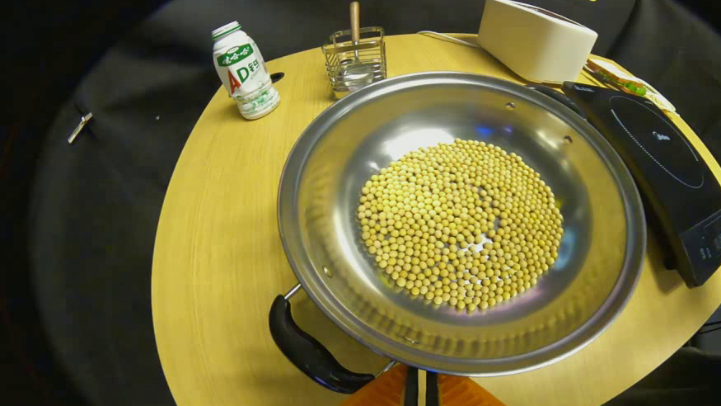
### How far do you reckon the pot at 461,221 is from point 503,141?
a. 104mm
b. 63mm
c. 38mm
d. 171mm
a

### Distance to the table at 224,229 exceeds distance to the pot at 461,221 by how much?
a. 349mm
b. 73mm
c. 160mm
d. 765mm
b

### Looking at this photo, what's the depth of point 615,200?
a. 138mm
b. 244mm
a

### what depth is point 464,367 at
a. 131mm
b. 65mm
c. 46mm
d. 92mm
d

### camera to point 355,53 longer than camera to point 503,141?
a. Yes
b. No
a

### I'm trying to figure out if point 423,325 or point 379,252 is closer to the camera. Which?
a. point 423,325
b. point 379,252
a

### Give the depth of point 349,130 relative to the camera.
a. 871mm
b. 104mm
c. 428mm
d. 211mm
d

### Now find how far the table at 224,229 is from point 423,325.
a. 51mm
b. 108mm
c. 24mm
d. 230mm
d

